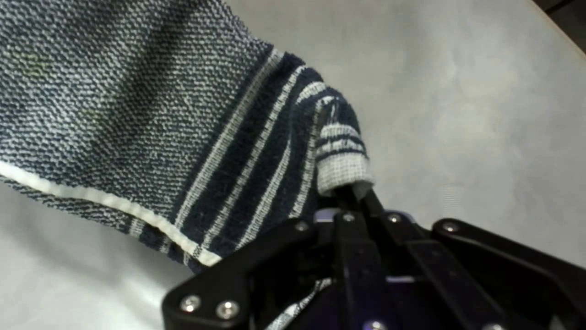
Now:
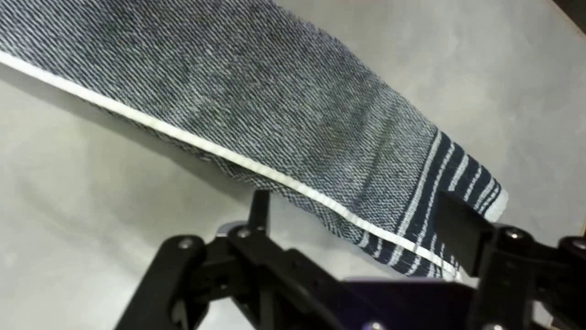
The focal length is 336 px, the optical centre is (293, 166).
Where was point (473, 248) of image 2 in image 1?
on the gripper
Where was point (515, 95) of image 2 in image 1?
[520, 127]
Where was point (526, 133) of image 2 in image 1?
[533, 170]
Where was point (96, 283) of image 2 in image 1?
out of view
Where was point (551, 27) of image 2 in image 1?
[559, 55]
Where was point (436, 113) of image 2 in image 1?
[432, 145]
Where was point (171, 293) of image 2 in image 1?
on the gripper
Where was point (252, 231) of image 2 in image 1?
on the gripper
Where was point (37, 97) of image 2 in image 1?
out of view
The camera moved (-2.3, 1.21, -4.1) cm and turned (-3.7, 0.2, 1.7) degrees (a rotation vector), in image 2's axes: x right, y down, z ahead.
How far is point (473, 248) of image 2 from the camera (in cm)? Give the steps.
In image 1: it moves with the camera, so can't triangulate
Estimated depth ≈ 13.0 cm
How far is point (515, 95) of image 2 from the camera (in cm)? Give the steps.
In image 1: (520, 127)
Lens distortion: small
Corrected for the turn = (520, 127) rotated by (3.7, -0.2, -1.7) degrees = (519, 98)
Disparity in x = 519 - 515 = 4 px, too small to triangulate
Estimated depth ≈ 39.0 cm
